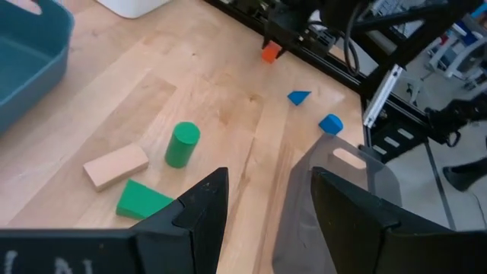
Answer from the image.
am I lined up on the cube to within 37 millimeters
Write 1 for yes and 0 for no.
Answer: 0
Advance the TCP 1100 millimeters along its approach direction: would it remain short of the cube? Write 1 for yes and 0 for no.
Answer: 0
